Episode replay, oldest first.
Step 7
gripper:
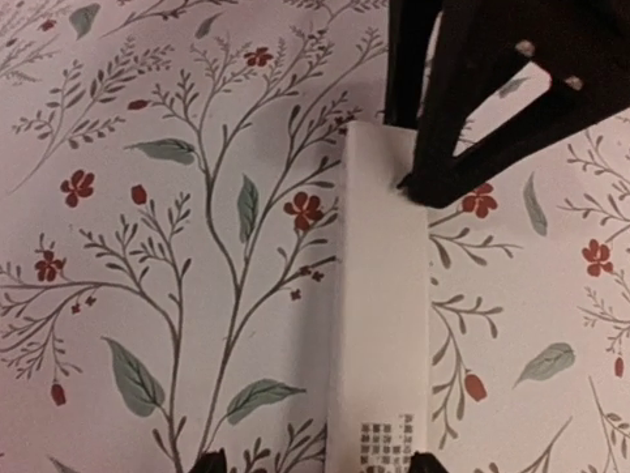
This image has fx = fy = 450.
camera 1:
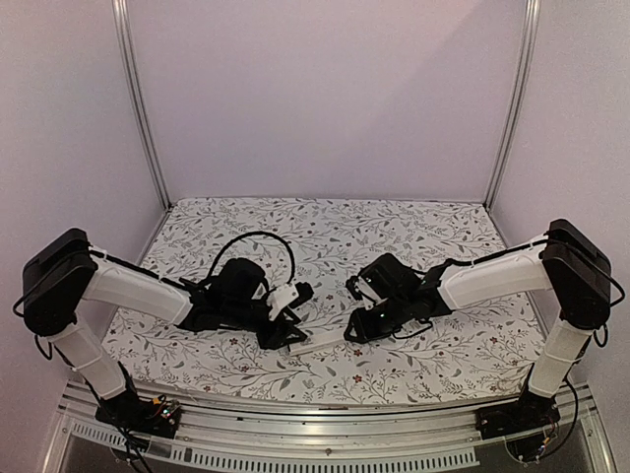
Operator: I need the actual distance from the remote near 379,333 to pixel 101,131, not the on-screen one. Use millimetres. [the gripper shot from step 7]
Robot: about 148mm
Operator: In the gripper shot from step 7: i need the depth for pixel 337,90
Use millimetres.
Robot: about 198mm
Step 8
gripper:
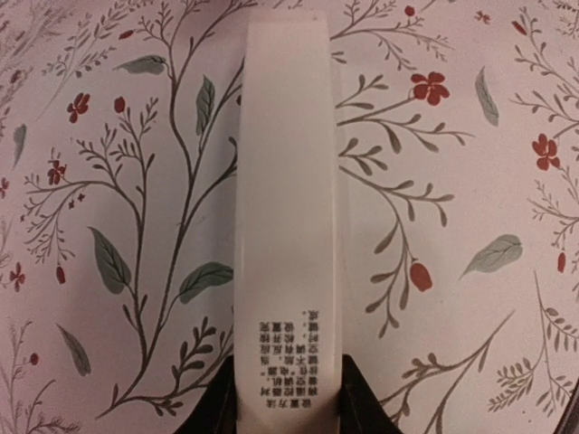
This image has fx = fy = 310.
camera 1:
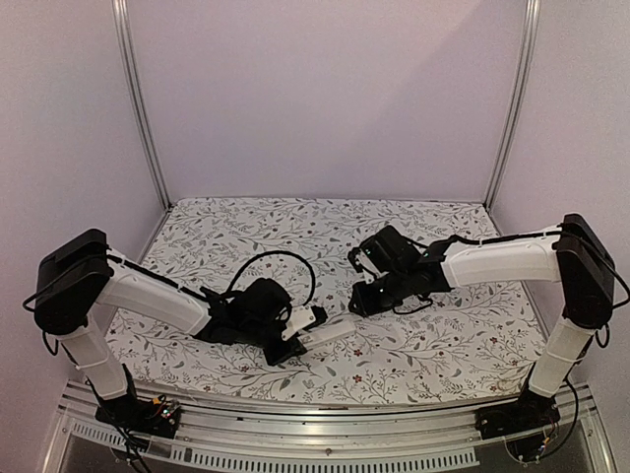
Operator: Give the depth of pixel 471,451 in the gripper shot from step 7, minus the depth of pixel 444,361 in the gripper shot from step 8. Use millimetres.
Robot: 43mm
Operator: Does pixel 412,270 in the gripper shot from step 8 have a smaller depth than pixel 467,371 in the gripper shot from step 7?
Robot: yes
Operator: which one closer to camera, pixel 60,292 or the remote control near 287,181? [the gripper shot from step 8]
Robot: the remote control near 287,181
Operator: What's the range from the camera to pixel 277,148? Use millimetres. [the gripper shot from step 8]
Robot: about 84mm
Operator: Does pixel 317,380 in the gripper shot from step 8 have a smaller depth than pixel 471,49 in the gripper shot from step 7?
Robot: yes
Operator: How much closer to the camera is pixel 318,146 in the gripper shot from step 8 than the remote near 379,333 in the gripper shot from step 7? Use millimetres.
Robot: 43mm
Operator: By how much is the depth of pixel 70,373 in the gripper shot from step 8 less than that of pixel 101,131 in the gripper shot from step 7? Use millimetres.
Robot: 79mm
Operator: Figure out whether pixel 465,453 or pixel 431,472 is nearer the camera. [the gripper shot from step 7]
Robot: pixel 431,472
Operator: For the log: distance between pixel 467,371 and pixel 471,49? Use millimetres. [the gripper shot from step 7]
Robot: about 107mm
